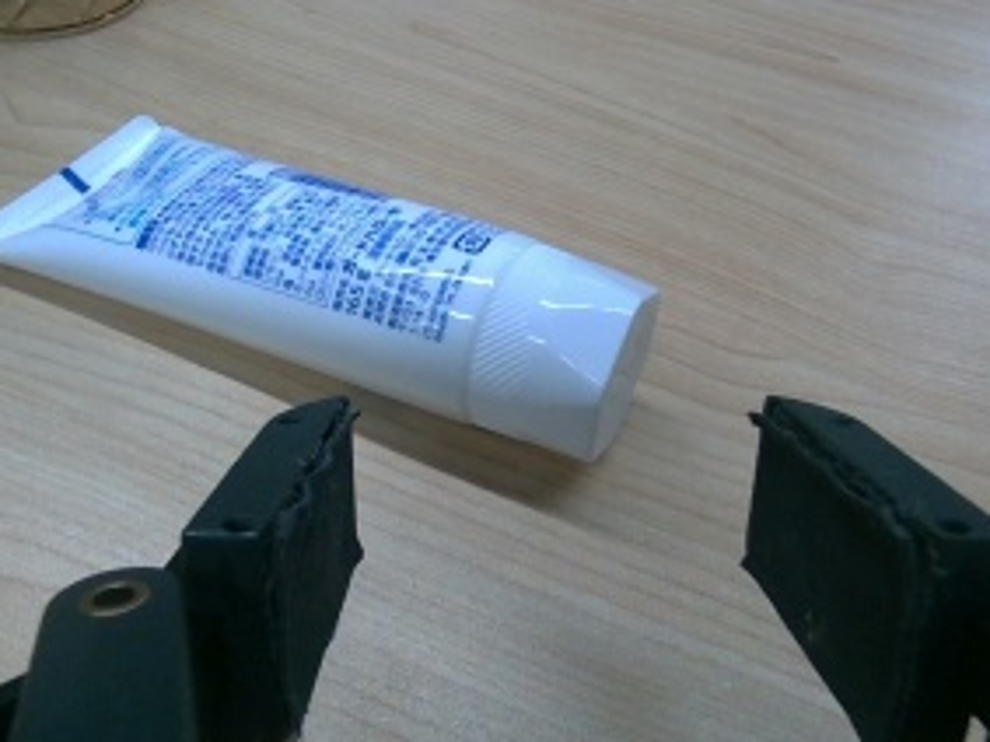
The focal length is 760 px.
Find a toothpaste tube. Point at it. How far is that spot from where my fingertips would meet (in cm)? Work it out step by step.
Where the fingertips would meet: at (548, 446), depth ≈ 11.2 cm
Toothpaste tube: at (327, 260), depth ≈ 14.7 cm
Ahead = object depth − fingertip depth = 14.7 − 11.2 = 3.5 cm
Right of the fingertips ≈ -4.0 cm
Down from the fingertips ≈ -3.4 cm
Distance = √(ahead² + right² + down²) = √(3.5² + (-4.0)² + (-3.4)²) = 6.3 cm
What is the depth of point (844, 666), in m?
0.08
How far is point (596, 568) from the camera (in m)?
0.15
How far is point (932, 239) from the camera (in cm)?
21.3
